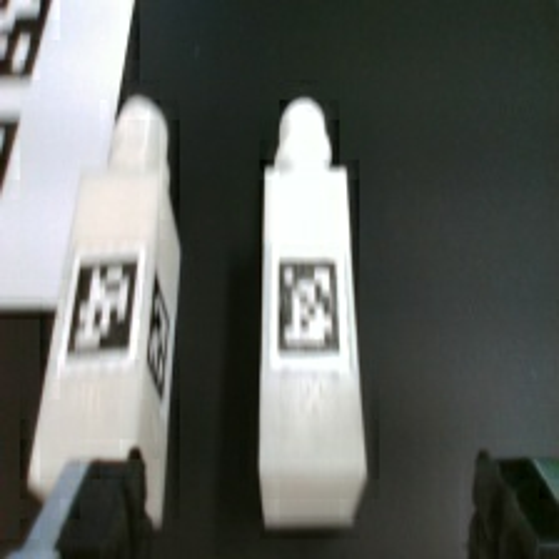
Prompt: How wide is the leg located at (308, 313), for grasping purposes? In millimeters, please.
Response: Approximately 28 millimeters.

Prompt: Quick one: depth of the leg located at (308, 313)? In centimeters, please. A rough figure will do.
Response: Approximately 12 centimeters.

